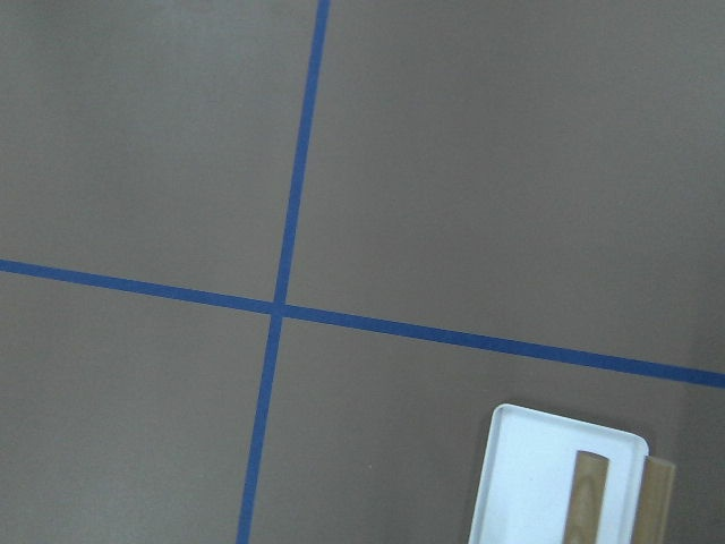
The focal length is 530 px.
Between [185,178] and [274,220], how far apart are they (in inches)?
3.50

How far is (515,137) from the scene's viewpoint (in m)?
0.406

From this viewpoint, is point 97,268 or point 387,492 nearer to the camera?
point 387,492

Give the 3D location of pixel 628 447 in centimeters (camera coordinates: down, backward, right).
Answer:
(12.2, -37.2, 18.7)

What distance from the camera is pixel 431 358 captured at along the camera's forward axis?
0.401 m

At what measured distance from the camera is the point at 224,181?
17.42 inches

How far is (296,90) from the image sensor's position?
1.441 ft

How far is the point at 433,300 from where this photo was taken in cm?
40.5

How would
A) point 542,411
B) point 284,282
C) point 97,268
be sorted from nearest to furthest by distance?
point 542,411
point 284,282
point 97,268

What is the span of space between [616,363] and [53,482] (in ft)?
1.518

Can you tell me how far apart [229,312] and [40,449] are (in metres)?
0.205

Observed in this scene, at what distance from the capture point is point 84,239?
45.9 cm

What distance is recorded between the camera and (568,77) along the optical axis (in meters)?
0.403

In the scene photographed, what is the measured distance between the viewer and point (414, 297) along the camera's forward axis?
408mm

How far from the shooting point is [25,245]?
0.468 m

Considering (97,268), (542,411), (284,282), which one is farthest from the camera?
(97,268)

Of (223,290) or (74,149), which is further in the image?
(74,149)

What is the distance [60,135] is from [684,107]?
0.516 m

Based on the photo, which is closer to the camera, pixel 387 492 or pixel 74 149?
pixel 387 492

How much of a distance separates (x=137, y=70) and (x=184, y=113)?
6.3cm

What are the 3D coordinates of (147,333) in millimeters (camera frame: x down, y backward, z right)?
(49, -442, -180)

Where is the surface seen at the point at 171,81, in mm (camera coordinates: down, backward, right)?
(-169, -459, -167)

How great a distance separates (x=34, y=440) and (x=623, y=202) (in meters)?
0.516
